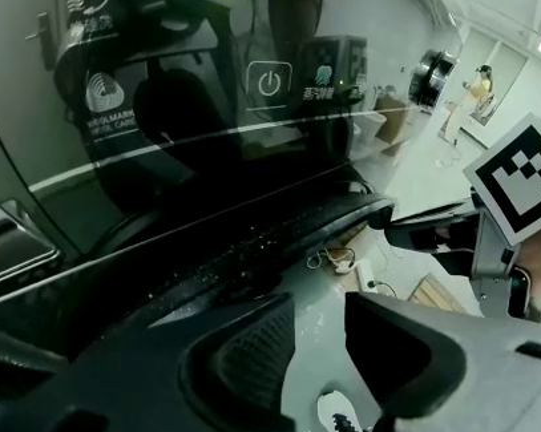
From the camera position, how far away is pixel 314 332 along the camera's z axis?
2.217 feet

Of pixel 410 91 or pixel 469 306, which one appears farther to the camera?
pixel 469 306

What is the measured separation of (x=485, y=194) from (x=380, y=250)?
1.311 metres

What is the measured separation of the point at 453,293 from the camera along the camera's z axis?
3.255 feet

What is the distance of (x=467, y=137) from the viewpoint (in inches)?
121.26

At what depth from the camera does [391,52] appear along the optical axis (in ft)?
0.276

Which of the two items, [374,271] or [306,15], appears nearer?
[306,15]

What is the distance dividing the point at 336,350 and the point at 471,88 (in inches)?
168.10

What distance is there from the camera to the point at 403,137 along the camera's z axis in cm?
16.8

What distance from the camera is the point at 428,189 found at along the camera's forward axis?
1722mm

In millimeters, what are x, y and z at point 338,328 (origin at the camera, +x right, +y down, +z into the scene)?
(241, 439, 687)

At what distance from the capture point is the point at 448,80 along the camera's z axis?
11.3 centimetres

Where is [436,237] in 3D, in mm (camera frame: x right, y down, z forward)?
(148, 23, 143)

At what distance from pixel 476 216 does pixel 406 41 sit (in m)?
0.140

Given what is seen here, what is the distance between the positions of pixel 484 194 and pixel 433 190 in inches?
91.19

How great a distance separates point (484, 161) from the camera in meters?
0.083

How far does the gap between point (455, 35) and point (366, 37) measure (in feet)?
0.521

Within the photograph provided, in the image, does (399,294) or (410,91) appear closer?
(410,91)

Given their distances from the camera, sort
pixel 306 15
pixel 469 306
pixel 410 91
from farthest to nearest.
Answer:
pixel 469 306
pixel 410 91
pixel 306 15

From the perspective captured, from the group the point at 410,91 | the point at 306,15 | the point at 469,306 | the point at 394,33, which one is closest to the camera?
the point at 306,15

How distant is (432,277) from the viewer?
41.24 inches

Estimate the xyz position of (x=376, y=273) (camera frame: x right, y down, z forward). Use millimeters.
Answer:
(648, 373, 1117)

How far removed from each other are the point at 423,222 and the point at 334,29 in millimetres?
174
